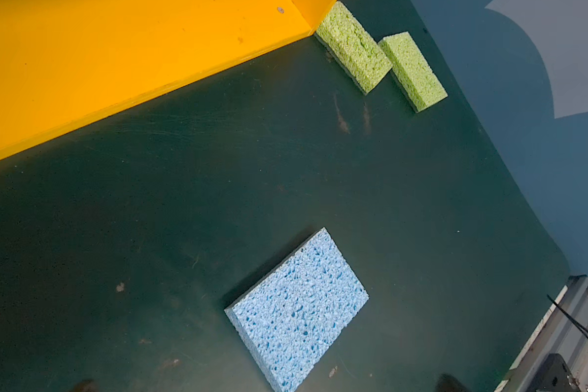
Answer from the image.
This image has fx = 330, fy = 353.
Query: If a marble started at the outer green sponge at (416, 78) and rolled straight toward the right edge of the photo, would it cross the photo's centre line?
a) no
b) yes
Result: a)
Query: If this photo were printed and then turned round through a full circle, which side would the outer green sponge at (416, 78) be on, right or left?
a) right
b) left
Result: a)
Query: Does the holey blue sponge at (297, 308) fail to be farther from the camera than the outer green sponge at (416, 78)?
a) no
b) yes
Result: b)
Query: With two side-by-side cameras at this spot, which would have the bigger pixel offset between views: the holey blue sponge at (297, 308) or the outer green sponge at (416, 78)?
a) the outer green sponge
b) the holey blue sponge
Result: b)
